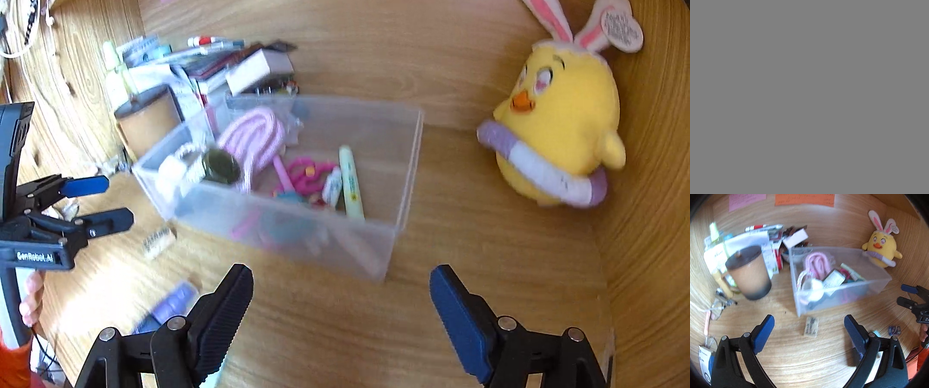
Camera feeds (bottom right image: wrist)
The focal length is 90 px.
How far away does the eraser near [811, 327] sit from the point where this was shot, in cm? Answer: ~16.2 cm
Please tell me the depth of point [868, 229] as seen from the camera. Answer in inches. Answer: ~12.1 in
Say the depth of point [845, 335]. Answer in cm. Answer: ~16.0 cm
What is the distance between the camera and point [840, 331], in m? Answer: ~0.166 m
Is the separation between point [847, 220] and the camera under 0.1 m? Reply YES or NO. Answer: NO
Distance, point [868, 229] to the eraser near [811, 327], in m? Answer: ~0.487 m
